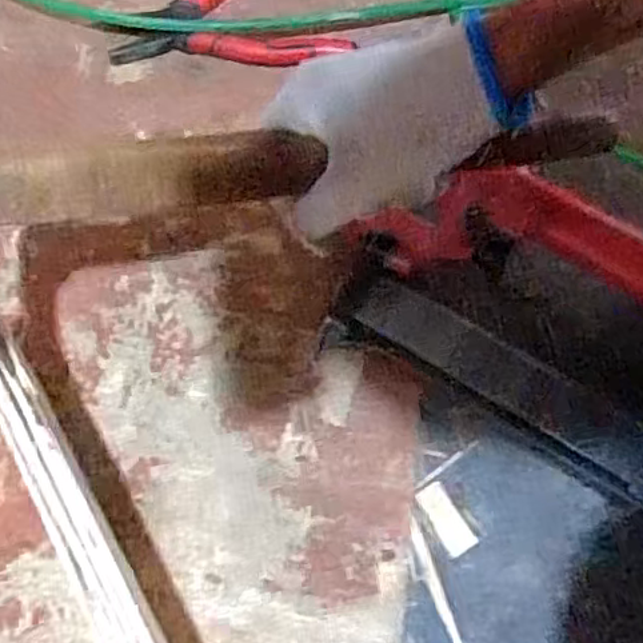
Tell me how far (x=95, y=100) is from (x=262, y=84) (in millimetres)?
122

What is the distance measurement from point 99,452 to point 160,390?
48 millimetres

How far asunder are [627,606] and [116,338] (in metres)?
0.34

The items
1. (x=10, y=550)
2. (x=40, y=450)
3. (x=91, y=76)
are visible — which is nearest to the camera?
(x=40, y=450)

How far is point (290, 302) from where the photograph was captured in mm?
476

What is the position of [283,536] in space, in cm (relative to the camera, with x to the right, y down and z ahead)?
(-2.1, 11.5, 42.5)

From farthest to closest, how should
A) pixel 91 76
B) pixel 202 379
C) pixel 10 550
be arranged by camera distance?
pixel 91 76 → pixel 202 379 → pixel 10 550

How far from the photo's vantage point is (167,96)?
1.759 ft

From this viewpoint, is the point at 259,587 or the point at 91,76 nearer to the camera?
the point at 259,587

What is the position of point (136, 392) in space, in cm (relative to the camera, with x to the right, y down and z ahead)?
(-10.9, 4.0, 44.8)

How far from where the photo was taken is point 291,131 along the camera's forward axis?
0.35m

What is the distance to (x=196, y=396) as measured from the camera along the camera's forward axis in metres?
0.45

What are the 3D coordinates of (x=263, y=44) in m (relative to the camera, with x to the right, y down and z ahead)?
(-0.044, -0.207, 0.537)

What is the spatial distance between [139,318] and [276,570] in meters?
0.17

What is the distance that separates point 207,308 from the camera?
1.550 ft

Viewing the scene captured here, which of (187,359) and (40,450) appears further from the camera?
(187,359)

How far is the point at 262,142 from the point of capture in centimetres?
34.1

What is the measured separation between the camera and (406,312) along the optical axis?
1.493 feet

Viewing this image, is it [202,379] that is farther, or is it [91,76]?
[91,76]

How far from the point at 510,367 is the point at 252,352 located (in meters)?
0.16

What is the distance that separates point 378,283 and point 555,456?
0.14 metres

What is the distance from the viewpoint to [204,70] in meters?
0.54

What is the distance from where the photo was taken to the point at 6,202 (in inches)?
11.80
